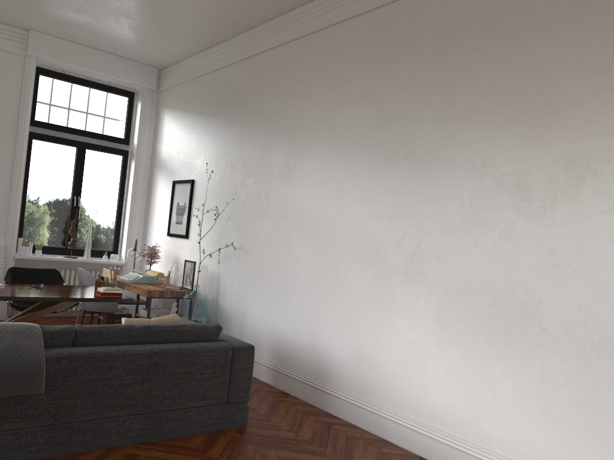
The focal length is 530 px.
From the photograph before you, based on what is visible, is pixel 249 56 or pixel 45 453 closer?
pixel 45 453

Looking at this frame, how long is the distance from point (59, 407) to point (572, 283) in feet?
10.7

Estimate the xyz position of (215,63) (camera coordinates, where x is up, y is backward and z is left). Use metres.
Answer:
(2.36, -7.04, 1.21)

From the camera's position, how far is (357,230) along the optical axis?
4.72 m

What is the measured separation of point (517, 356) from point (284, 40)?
4117 mm

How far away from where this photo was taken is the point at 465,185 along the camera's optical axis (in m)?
3.88

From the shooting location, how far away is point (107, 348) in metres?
3.55

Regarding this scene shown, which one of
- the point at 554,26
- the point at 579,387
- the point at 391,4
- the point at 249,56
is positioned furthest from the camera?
the point at 249,56

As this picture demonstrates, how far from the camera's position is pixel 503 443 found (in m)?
3.49

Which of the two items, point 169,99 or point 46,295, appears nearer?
point 46,295

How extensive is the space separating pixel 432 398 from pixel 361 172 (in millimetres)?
2001

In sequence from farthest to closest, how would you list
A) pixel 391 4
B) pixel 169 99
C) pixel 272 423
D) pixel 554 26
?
1. pixel 169 99
2. pixel 391 4
3. pixel 272 423
4. pixel 554 26

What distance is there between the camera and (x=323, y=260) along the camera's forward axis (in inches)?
198

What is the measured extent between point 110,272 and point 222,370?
207cm

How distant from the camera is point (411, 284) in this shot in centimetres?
420

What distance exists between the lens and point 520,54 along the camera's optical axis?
363cm

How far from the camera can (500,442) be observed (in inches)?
138

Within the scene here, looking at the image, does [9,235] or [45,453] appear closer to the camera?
[45,453]

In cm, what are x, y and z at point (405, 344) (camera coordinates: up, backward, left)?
(-81, -420, -77)

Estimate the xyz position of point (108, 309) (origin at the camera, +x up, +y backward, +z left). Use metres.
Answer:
(-0.83, -6.53, 2.43)

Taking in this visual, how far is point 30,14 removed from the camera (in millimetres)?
6679

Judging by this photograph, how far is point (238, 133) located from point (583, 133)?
4126 millimetres

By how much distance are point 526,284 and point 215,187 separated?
434cm
